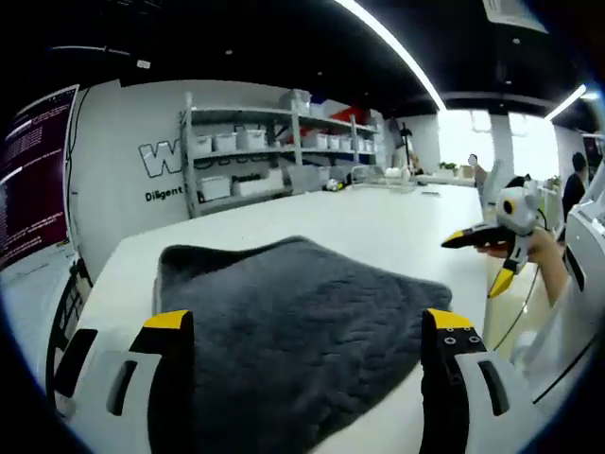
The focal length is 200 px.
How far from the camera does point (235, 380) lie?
0.127 meters

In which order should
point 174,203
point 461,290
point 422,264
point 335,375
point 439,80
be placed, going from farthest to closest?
point 439,80 → point 174,203 → point 422,264 → point 461,290 → point 335,375

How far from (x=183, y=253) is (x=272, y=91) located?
366.0 centimetres

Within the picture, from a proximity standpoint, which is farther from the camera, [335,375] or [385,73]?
[385,73]

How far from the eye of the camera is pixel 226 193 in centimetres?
238.8

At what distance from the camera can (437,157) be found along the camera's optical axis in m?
4.891

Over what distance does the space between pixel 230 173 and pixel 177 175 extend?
0.802 meters

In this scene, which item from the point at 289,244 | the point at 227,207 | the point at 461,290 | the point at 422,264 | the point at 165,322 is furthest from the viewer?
the point at 227,207

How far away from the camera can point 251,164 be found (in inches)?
116.04

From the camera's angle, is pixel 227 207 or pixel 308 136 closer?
pixel 227 207

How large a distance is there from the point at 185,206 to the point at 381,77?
4.510m

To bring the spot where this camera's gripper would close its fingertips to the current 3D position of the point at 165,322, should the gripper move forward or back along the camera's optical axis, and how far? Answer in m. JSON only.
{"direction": "back", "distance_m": 0.046}

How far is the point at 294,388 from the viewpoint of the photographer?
11.9cm

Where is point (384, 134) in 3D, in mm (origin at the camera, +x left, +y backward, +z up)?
(-2273, -5166, 2714)

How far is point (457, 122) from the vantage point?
4.059 metres

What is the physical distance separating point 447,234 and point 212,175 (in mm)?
2806

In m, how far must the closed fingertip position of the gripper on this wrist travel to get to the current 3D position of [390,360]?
0.102

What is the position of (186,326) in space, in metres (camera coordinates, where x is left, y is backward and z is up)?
(0.068, -0.089, -0.056)

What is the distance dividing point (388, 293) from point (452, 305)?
3.92 inches

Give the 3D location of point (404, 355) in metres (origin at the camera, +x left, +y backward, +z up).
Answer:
(-0.088, -0.139, -0.116)

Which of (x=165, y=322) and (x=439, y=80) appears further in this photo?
(x=439, y=80)

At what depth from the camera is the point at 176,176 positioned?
2.180 metres

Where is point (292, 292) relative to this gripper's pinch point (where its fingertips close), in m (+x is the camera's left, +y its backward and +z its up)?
(0.018, -0.149, -0.042)

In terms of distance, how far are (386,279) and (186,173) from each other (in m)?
2.694

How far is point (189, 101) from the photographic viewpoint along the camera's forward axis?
1591mm

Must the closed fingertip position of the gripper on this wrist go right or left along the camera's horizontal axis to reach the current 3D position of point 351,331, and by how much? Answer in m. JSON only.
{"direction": "right", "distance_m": 0.047}

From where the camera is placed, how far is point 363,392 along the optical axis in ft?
0.369
